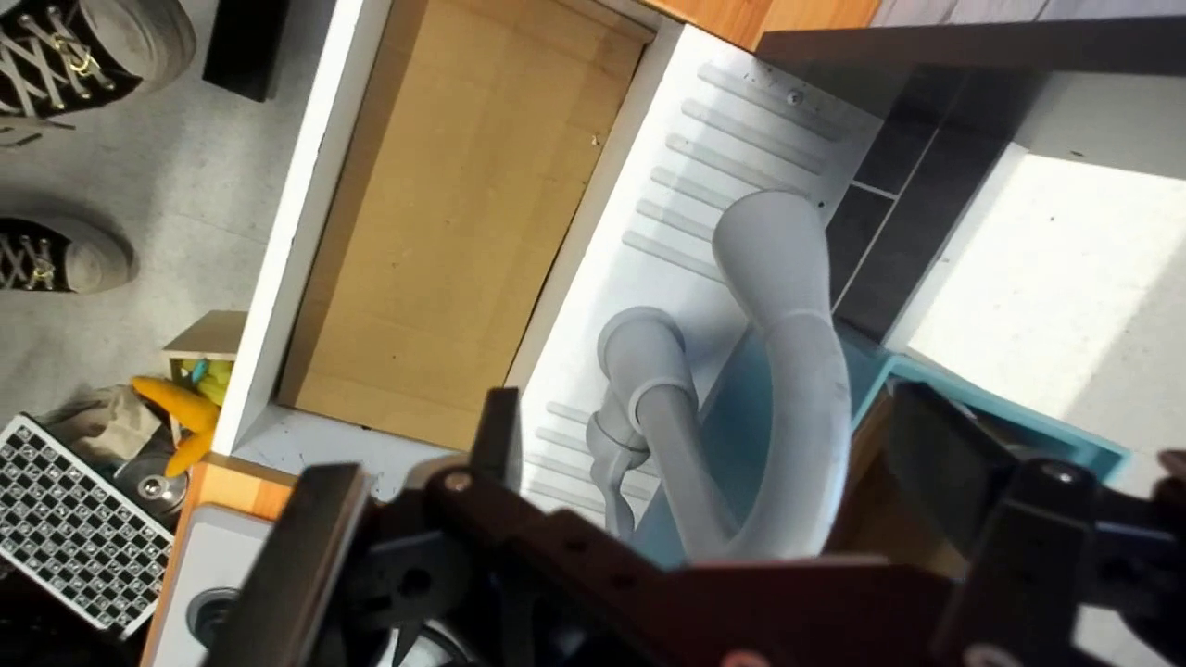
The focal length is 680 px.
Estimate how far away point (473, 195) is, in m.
0.445
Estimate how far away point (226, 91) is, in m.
0.845
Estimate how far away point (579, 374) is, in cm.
39.3
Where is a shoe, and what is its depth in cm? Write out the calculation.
Position in the image: (59, 256)
Opposite edges: (64, 292), (65, 217)
Size in pixels = sqrt((65 - 64)^2 + (292 - 217)^2) = 75 px
Physical size: about 9.3 cm
Depth = focal length * physical size / size in pixels = 680 * 9.3 / 75 = 84.3 cm
